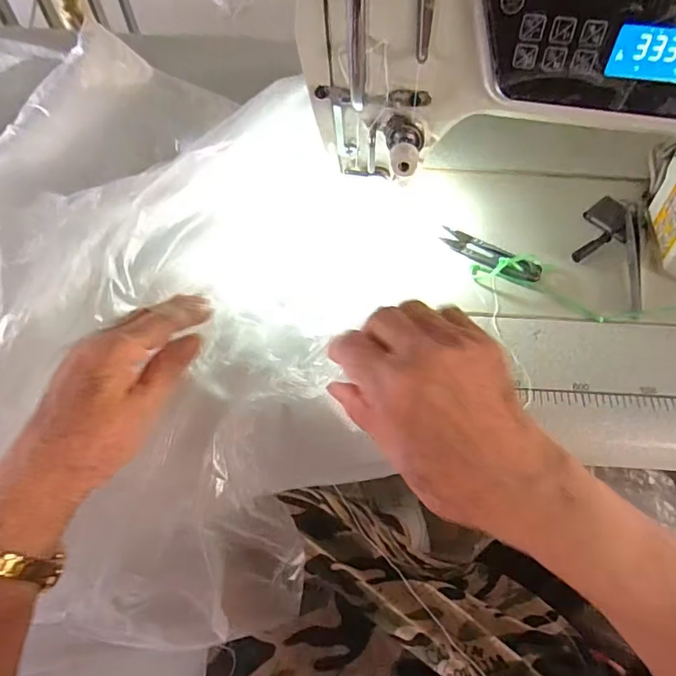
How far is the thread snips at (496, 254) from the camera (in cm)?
43.4
